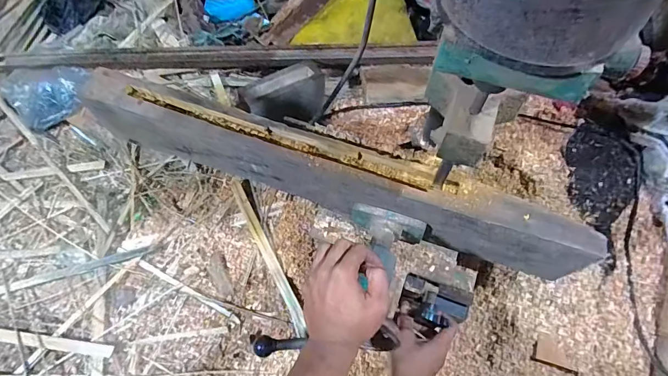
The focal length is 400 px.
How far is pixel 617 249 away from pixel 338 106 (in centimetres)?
61.7

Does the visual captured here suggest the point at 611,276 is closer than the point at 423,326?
No

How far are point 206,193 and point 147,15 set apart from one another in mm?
585

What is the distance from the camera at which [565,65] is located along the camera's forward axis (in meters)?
0.225

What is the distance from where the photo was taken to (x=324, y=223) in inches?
24.05

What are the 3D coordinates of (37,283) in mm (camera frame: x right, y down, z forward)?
(-572, 184, 769)

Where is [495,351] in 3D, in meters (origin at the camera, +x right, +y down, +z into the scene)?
(0.266, 0.269, 0.656)

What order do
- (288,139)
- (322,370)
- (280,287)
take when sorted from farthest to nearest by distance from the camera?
(280,287)
(288,139)
(322,370)

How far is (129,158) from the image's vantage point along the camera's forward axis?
85.5 cm

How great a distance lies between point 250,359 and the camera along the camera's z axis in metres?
0.711

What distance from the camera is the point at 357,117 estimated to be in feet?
2.931

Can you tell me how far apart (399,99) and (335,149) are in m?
0.422

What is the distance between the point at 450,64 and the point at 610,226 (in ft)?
2.160

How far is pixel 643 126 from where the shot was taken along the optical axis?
2.459 ft

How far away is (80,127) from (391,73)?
28.46 inches

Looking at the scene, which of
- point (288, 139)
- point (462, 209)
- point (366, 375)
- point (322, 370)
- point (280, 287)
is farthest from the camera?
point (280, 287)

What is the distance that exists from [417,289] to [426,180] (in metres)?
0.170

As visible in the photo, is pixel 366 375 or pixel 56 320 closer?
pixel 366 375

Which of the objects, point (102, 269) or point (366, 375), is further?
point (102, 269)

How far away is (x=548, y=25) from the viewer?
0.665ft

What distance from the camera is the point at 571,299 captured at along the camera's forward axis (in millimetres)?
644

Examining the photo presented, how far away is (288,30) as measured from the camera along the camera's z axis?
94.9cm

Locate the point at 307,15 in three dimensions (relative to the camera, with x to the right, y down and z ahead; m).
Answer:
(-0.063, -0.409, 0.944)
